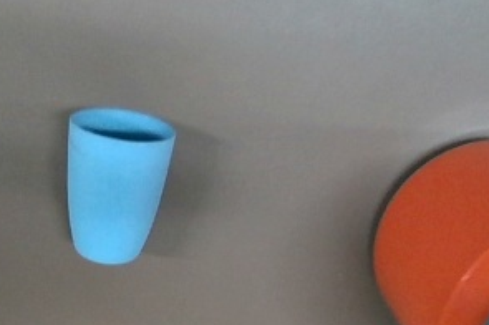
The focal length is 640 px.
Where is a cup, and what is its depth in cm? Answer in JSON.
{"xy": [120, 150], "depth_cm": 45.2}
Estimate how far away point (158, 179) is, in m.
0.478
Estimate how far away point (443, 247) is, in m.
0.423
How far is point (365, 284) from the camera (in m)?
0.565
